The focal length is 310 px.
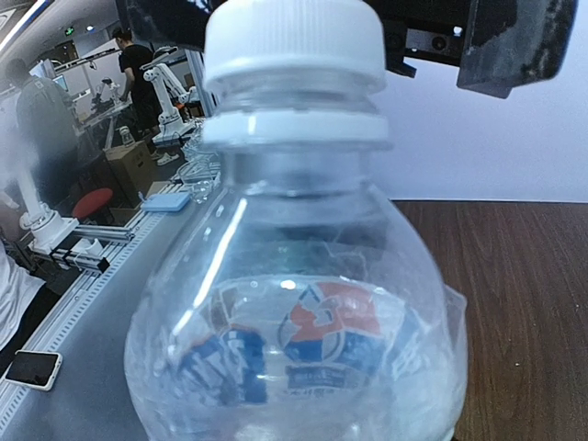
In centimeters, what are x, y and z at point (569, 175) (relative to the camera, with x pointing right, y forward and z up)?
(60.1, 50.4, 9.7)

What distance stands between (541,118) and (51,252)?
1250mm

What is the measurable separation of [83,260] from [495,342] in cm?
85.1

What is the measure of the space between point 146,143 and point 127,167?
21.27 inches

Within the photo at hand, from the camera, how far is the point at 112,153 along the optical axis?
2549 millimetres

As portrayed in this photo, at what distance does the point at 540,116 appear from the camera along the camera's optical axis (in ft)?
1.527

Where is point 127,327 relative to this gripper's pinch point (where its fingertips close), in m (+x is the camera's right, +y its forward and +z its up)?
(-0.306, 0.381, -0.139)

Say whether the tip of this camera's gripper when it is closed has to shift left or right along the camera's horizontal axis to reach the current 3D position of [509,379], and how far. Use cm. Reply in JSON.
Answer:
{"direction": "right", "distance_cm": 25.5}

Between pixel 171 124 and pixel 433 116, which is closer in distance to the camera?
pixel 433 116

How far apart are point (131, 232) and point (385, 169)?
24.95 inches

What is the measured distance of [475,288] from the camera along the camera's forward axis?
1.343 feet

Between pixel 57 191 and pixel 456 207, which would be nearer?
pixel 456 207

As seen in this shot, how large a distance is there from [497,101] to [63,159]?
2849mm

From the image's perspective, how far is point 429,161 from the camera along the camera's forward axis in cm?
59.6

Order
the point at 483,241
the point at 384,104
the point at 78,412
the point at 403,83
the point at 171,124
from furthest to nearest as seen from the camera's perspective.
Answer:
the point at 171,124
the point at 384,104
the point at 403,83
the point at 483,241
the point at 78,412

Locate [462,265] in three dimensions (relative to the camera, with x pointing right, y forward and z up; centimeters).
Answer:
(26.5, 45.2, -7.5)

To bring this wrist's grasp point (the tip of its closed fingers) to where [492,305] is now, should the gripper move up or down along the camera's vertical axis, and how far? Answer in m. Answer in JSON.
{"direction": "down", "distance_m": 0.070}

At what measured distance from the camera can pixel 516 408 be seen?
25.1cm

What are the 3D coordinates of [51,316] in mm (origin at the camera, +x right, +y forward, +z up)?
(-555, 524, -220)

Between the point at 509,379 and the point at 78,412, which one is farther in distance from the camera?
the point at 78,412

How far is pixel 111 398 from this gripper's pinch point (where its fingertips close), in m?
0.446

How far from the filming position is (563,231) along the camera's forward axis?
0.440 metres

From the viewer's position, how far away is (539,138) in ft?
1.608

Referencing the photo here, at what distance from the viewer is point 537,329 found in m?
0.321

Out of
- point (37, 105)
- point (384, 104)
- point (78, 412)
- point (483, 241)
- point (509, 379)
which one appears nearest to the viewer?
point (509, 379)

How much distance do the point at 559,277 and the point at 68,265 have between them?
1.080m

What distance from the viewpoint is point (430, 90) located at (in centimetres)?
51.3
